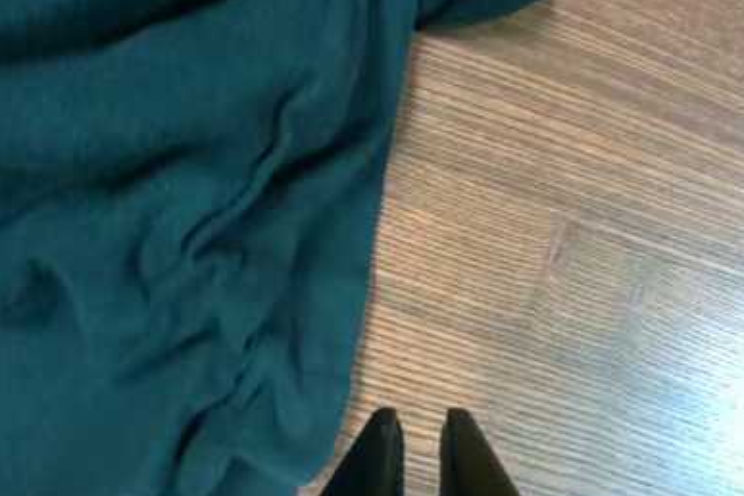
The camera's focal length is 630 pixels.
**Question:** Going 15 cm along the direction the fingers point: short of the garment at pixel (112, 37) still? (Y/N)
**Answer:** N

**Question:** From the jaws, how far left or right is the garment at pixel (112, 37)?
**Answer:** Left by 7.2 cm

